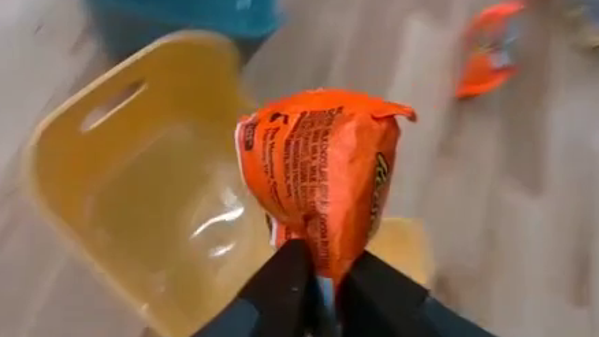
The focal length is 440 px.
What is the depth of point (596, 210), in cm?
32.0
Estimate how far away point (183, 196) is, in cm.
22.2
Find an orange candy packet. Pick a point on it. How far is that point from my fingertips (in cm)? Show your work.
Where the fingertips would meet: at (324, 260), depth ~ 11.0 cm
Orange candy packet: at (320, 178), depth ~ 9.0 cm
Forward = object depth - fingertip depth = 9.0 - 11.0 = -2.0 cm
Right of the fingertips ~ -0.3 cm
Down from the fingertips ~ -2.0 cm
Total distance = sqrt(forward**2 + right**2 + down**2) = sqrt((-2.0)**2 + (-0.3)**2 + (-2.0)**2) = 2.8 cm
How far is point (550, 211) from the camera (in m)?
0.305
